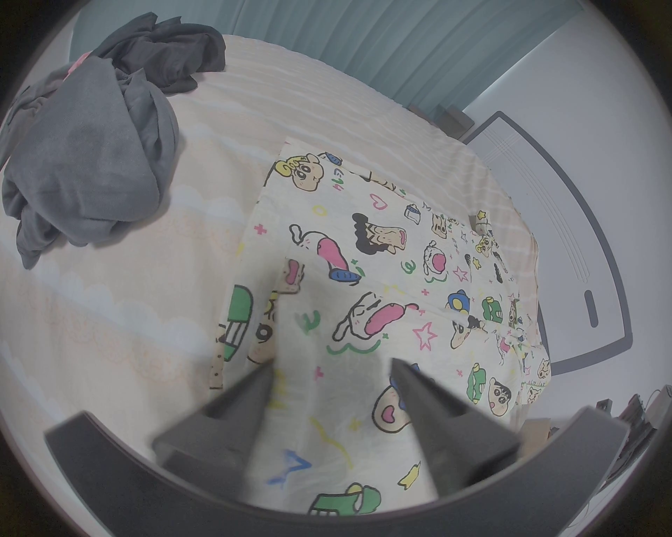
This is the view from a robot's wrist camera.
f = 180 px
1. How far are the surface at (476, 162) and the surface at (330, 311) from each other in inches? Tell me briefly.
~34.1 inches
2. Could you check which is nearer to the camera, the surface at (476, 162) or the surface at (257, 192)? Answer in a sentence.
It's the surface at (257, 192).
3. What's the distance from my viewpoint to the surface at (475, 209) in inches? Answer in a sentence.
The depth is 16.1 inches.
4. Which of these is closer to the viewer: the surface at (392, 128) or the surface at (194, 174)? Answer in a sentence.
I'd say the surface at (194, 174).
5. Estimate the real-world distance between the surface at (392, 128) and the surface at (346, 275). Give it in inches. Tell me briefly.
Approximately 18.4 inches.
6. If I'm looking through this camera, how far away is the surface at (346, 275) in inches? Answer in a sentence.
The camera is 4.8 inches from the surface at (346, 275).
